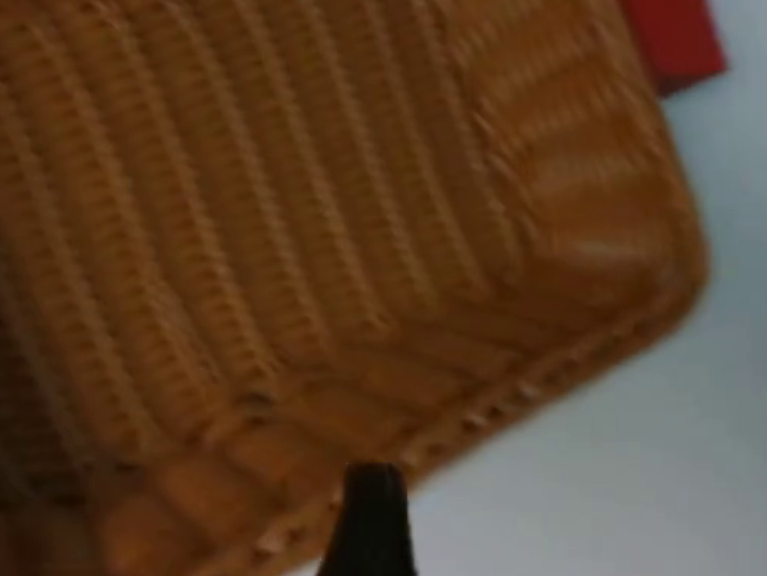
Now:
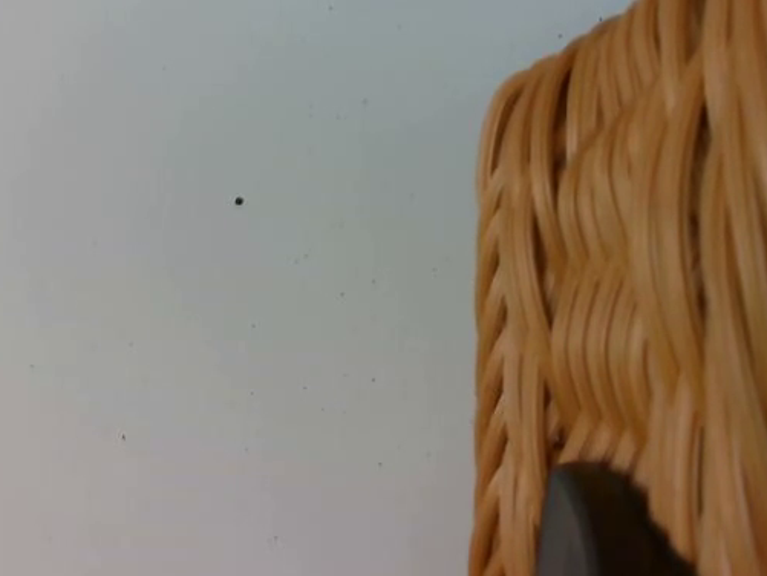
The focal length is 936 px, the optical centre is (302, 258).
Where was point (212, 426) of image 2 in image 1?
out of view
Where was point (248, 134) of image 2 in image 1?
out of view
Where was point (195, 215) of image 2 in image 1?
out of view
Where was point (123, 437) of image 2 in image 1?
out of view
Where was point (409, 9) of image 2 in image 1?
out of view
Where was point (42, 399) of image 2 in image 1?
out of view
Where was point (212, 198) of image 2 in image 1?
out of view
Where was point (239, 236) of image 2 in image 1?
out of view
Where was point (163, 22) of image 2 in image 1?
out of view
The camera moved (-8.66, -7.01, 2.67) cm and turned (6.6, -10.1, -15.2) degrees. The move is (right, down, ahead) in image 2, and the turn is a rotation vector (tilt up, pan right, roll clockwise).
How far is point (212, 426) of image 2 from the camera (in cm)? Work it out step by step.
Match in image 1: out of view, so can't triangulate
Estimated depth ~ 24.9 cm
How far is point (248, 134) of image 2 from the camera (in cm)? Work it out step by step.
Match in image 1: out of view, so can't triangulate
Estimated depth ~ 26.8 cm
